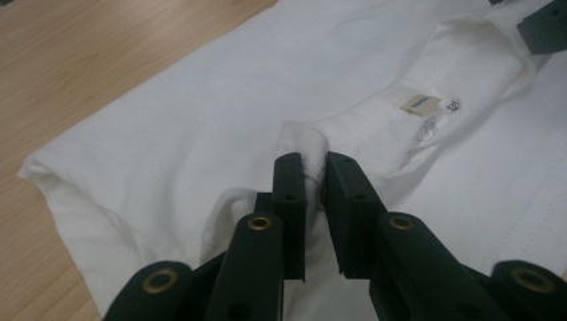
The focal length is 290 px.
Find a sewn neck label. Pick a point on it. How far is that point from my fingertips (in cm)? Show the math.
Where the fingertips would meet: at (308, 179), depth ≈ 11.4 cm
Sewn neck label: at (421, 104), depth ≈ 13.1 cm
Forward = object depth - fingertip depth = 13.1 - 11.4 = 1.7 cm
Right of the fingertips ≈ 5.3 cm
Down from the fingertips ≈ -3.3 cm
Distance = √(forward² + right² + down²) = √(1.7² + 5.3² + (-3.3)²) = 6.5 cm
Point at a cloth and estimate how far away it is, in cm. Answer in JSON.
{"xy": [137, 175], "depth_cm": 14.1}
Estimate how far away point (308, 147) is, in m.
0.120
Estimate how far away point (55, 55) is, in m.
0.243
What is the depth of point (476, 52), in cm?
14.4
